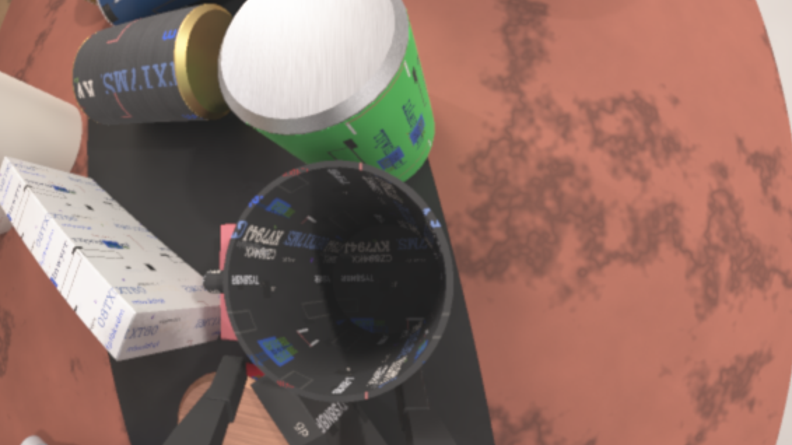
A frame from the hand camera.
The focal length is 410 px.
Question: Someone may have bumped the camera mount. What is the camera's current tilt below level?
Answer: 78 degrees

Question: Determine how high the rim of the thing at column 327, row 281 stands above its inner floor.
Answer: 96 mm

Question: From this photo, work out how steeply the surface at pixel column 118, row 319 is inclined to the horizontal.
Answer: 0 degrees

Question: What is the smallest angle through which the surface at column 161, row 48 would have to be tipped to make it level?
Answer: 11 degrees

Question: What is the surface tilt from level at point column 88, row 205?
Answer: 90 degrees

